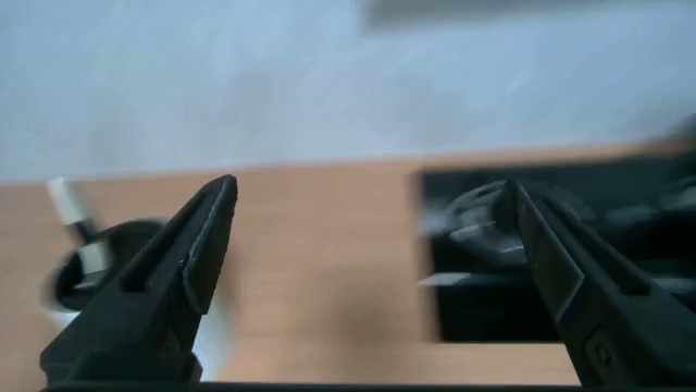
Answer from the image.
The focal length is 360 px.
Q: Between the spot at column 149, row 326 and the stove seen at column 479, row 310, which is at greater depth?
A: The stove seen at column 479, row 310.
Q: is the spot at column 497, row 178 nearer to camera compared to the spot at column 536, row 207
(yes/no)
A: No.
Q: Distance from camera to the spot at column 406, row 317: does it exceed 77 centimetres? (yes/no)
A: No.
Q: Taking depth into account, what's the distance between the spot at column 406, row 317 and the stove seen at column 479, row 310? I need it in centimetres.
A: 11.3 centimetres.
Q: The spot at column 71, row 291 is how far from the camera? I need it in centimetres.
A: 39.0 centimetres.
Q: Please report the distance between the lens and the spot at column 121, row 135. I need it in centimetres.
A: 91.9 centimetres.
Q: what is distance of the spot at column 456, row 179 to the camera
I need it in centimetres.
A: 81.0 centimetres.
Q: Determine the distance from the spot at column 536, row 207 to the spot at column 121, row 135. I need it in centimetres.
A: 104.7 centimetres.
